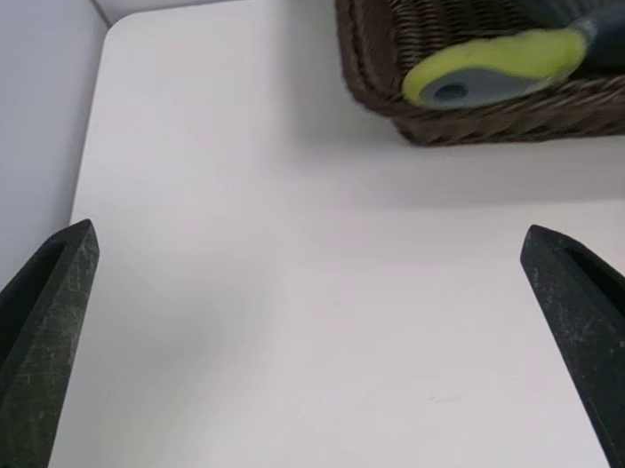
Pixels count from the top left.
Give me the range from the camera to the spot at pixel <430, 247>. Roughly is fine. 392 millimeters.
The spot at pixel <429, 186> from the spot at pixel <18, 439>, distance? Roughly is fine. 361 millimeters.
Would the spot at pixel <517, 144> be more than 820 millimeters from the camera in this shot? No.
What distance is the spot at pixel <18, 439> from the camera at? Roughly is fine. 75 millimeters.
hey which is further back, the spot at pixel <552, 278> or the spot at pixel <250, 244> The spot at pixel <250, 244>.
What depth would a depth sensor at the camera report for the spot at pixel <155, 200>? Roughly is fine. 437 millimeters.
distance from camera to the spot at pixel <429, 186>? Roughly is fine. 410 millimeters.
Can you measure the spot at pixel <552, 278> to the spot at pixel <430, 247>? Roughly is fine. 277 millimeters.
